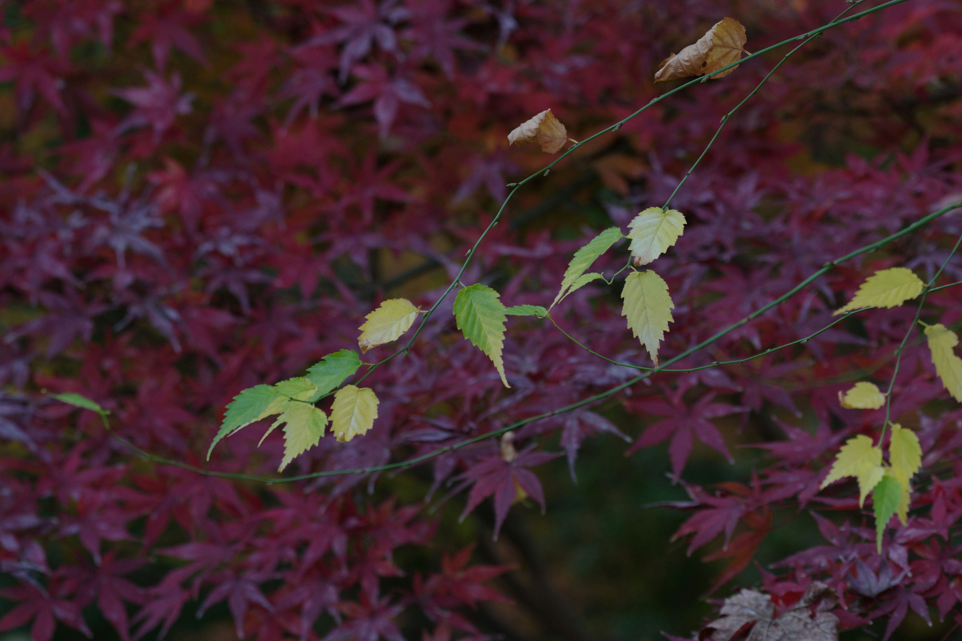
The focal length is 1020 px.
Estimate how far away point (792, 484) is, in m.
0.556
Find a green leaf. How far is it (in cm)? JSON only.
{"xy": [482, 322], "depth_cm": 42.3}
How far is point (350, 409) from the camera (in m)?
0.435
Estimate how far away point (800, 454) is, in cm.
57.6
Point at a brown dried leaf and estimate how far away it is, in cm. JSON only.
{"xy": [707, 53], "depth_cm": 42.9}
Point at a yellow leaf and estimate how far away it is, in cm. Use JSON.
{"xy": [903, 463], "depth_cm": 42.8}
